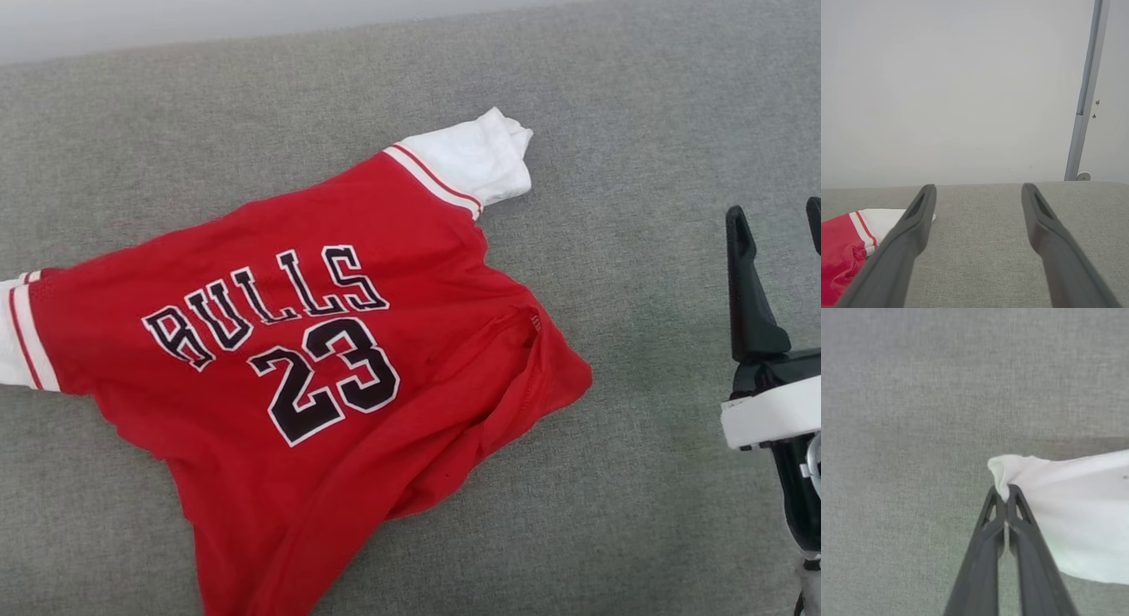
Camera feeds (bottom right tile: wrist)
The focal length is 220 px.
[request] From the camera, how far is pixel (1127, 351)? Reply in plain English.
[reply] The distance from the camera to pixel (1127, 351) is 14.4 cm.
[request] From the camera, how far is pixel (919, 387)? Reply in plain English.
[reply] The distance from the camera to pixel (919, 387) is 18.2 cm.
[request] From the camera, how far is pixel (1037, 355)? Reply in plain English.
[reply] The distance from the camera to pixel (1037, 355) is 15.9 cm.
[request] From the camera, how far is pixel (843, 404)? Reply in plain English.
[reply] The distance from the camera to pixel (843, 404) is 19.9 cm.
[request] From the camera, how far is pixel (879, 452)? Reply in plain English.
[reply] The distance from the camera to pixel (879, 452) is 19.1 cm.
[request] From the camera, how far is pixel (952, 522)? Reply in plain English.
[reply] The distance from the camera to pixel (952, 522) is 17.7 cm.
